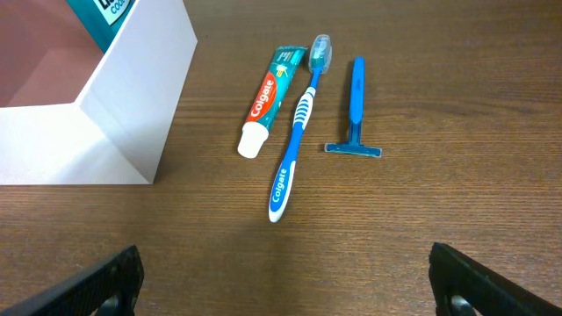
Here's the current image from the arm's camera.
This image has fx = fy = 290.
In reality, the Colgate toothpaste tube is 0.9 inches wide.
Between the blue razor near (352, 148) and the toothbrush, the one closer to the camera is the blue razor.
